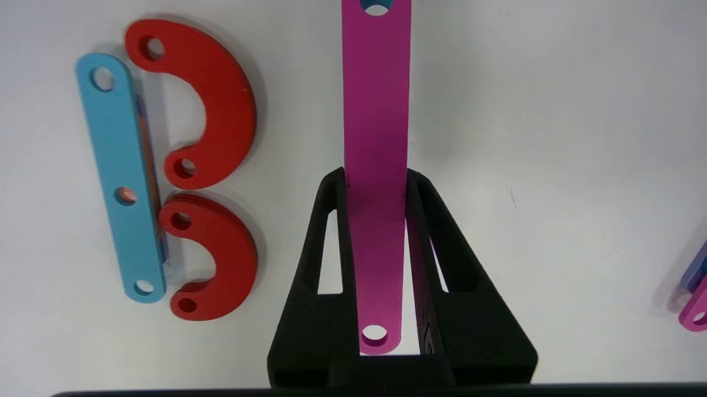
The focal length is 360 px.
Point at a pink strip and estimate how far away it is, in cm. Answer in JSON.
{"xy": [375, 110], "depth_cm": 11.2}
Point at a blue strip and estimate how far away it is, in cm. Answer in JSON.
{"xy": [122, 182], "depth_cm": 15.6}
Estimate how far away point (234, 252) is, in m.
0.18
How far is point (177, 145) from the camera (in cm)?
16.2
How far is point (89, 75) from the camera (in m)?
0.14
